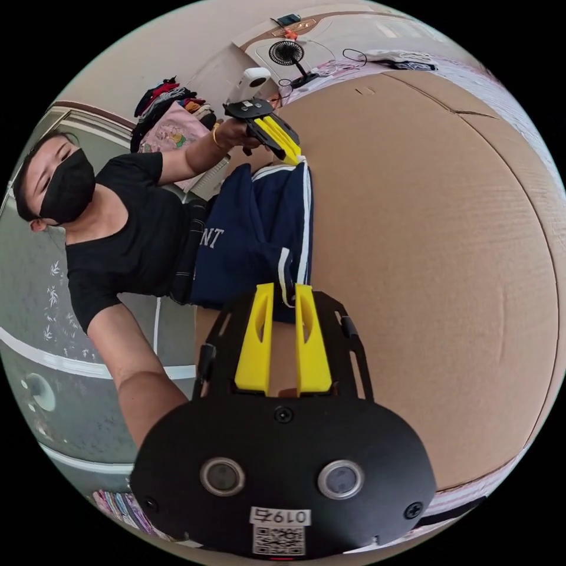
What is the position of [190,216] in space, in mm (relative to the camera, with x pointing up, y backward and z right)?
(262, -522, -349)

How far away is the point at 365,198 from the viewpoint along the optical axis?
205 millimetres

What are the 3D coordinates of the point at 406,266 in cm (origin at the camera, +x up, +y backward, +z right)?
(2.3, -16.1, 14.1)

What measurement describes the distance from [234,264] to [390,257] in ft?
0.718

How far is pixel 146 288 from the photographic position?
1.405 feet

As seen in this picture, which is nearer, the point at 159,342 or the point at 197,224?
the point at 197,224

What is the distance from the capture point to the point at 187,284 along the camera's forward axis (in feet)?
1.678

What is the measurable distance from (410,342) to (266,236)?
22.9 centimetres

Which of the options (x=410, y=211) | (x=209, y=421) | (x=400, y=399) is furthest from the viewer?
(x=410, y=211)

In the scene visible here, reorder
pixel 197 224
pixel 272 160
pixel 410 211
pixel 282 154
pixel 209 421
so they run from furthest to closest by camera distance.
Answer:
pixel 197 224
pixel 272 160
pixel 282 154
pixel 410 211
pixel 209 421

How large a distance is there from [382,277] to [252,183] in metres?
0.272

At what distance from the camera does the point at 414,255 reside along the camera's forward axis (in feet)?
0.514

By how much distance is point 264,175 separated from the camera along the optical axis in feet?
0.889

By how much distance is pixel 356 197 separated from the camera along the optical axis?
21.3cm

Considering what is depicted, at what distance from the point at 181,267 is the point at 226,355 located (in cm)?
54.4

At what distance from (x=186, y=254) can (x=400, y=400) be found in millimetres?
629

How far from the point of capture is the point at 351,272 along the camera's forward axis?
0.654ft

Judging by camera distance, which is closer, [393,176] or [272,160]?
[393,176]

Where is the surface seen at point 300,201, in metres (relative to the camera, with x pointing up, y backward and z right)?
(0.121, -0.218, 0.023)

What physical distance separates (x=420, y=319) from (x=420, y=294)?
1.07 inches

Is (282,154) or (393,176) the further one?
(282,154)

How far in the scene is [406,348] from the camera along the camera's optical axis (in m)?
0.141

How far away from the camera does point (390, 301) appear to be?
164 mm
